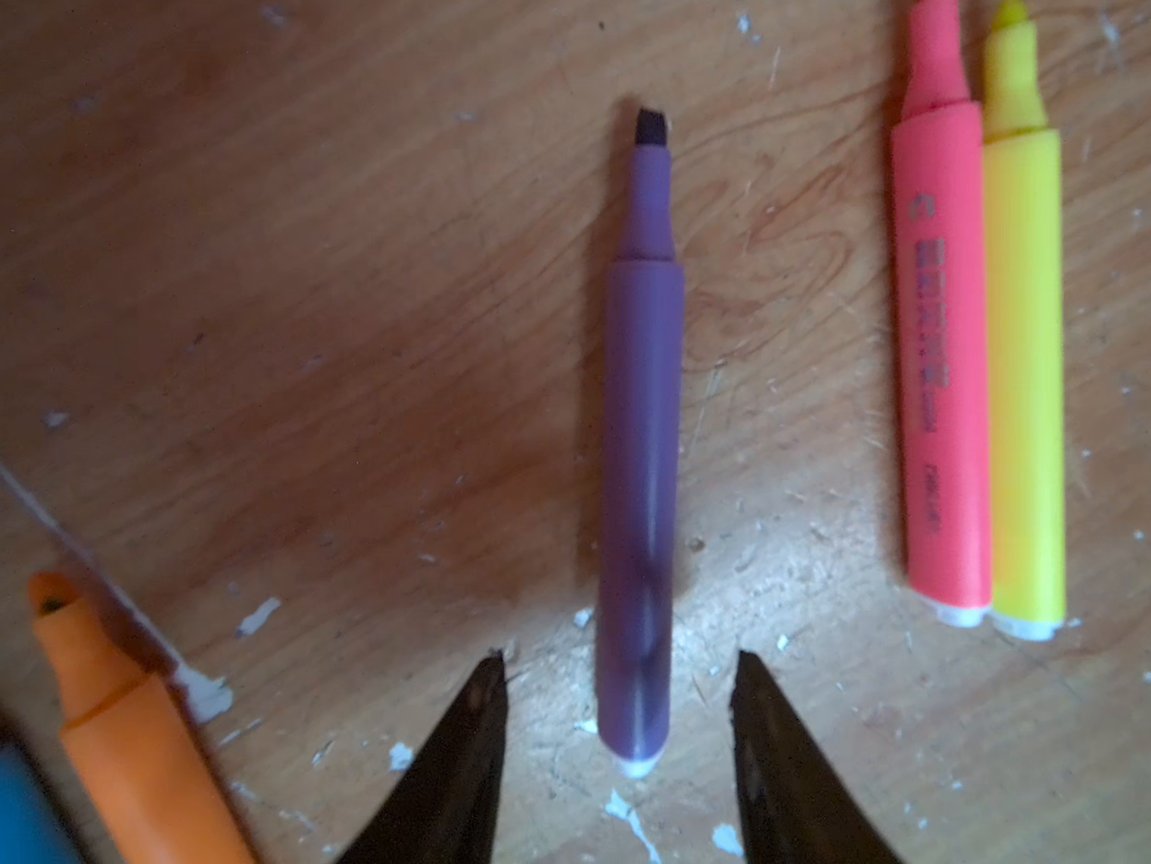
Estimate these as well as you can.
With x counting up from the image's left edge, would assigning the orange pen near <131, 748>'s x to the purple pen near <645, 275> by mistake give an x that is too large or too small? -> too small
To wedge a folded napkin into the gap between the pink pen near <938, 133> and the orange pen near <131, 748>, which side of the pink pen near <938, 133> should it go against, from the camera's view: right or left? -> left
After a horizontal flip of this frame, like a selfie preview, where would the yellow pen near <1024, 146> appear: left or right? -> left
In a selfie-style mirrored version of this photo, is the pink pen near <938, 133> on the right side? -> no
